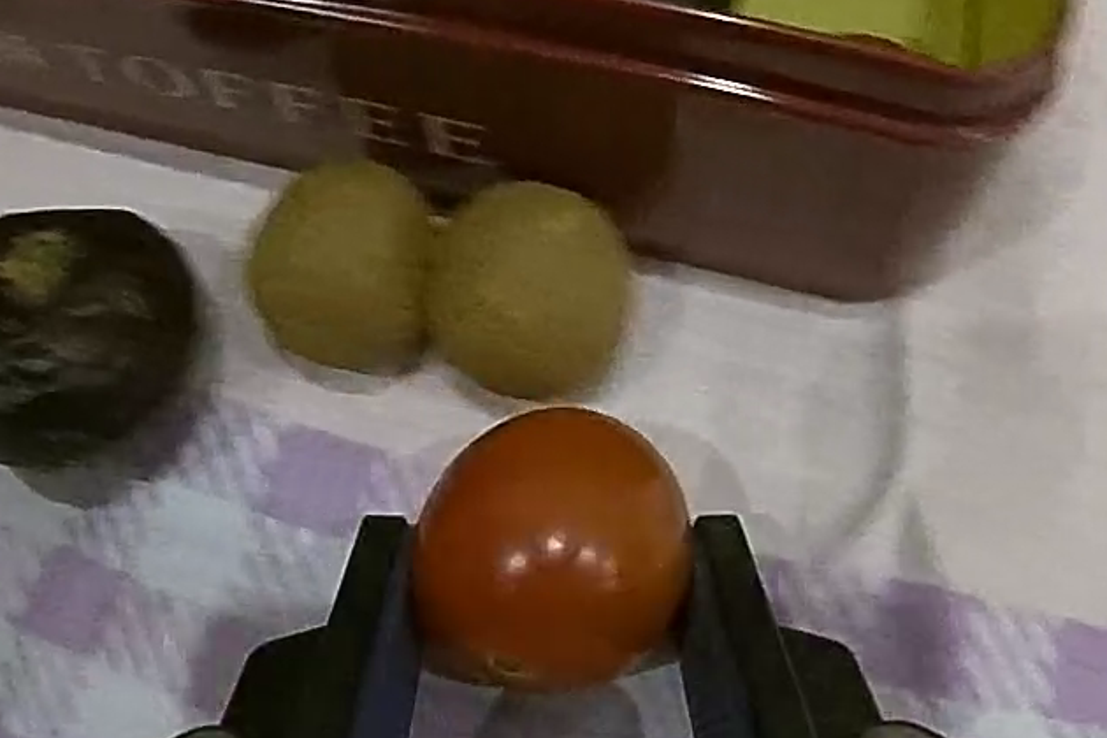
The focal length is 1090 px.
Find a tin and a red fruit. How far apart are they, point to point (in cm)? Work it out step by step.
Tin: pixel (273, 120), depth: about 13.6 cm
Red fruit: pixel (549, 549), depth: about 10.3 cm
Gap across the image: about 5.9 cm
Depth gap = 13.6 - 10.3 = 3.3 cm
Total distance = sqrt(gap across the image^2 + depth gap^2) = sqrt(5.9^2 + 3.3^2) = 6.8 cm
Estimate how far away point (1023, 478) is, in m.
0.130
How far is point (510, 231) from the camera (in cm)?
12.3
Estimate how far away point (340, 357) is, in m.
0.129
